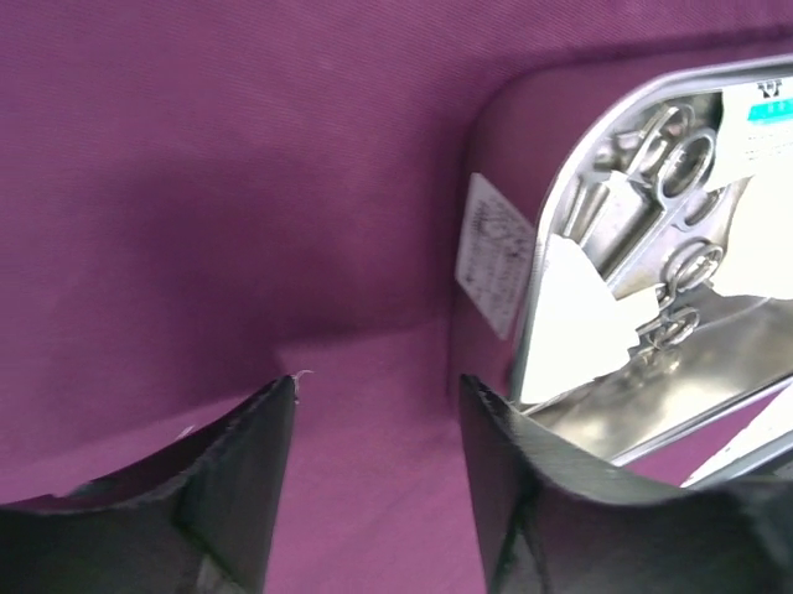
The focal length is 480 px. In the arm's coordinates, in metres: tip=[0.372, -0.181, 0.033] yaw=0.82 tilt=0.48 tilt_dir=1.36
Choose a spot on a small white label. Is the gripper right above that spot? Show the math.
Small white label: pixel (497, 238)
Going straight down, the gripper lands at: (357, 345)
Gap right in the picture ≈ 0.032 m
Gap up in the picture ≈ 0.045 m
Picture right, in the arm's axes = (cos(yaw), sin(yaw)) = (cos(0.82), sin(0.82)) = (0.682, 0.731)
Picture up, in the arm's axes = (-sin(yaw), cos(yaw)) = (-0.731, 0.682)
Move = gap right × picture right + gap up × picture up = 0.032 × (0.682, 0.731) + 0.045 × (-0.731, 0.682) = (-0.011, 0.054) m
Target = tip + move = (0.372, -0.181) + (-0.011, 0.054) = (0.361, -0.127) m
Distance to move = √((-0.011)² + 0.054²) = 0.055 m
Lined up (within 0.02 m)? 0.055 ≥ 0.02, so no
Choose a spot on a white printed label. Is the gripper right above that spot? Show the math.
White printed label: pixel (756, 130)
Going straight down, the gripper lands at: (357, 345)
Gap right in the picture ≈ 0.157 m
Gap up in the picture ≈ 0.058 m
Picture right, in the arm's axes = (cos(yaw), sin(yaw)) = (cos(0.82), sin(0.82)) = (0.682, 0.731)
Picture up, in the arm's axes = (-sin(yaw), cos(yaw)) = (-0.731, 0.682)
Move = gap right × picture right + gap up × picture up = 0.157 × (0.682, 0.731) + 0.058 × (-0.731, 0.682) = (0.065, 0.154) m
Target = tip + move = (0.372, -0.181) + (0.065, 0.154) = (0.437, -0.027) m
Distance to move = √(0.065² + 0.154²) = 0.167 m
Lined up (within 0.02 m)? 0.167 ≥ 0.02, so no
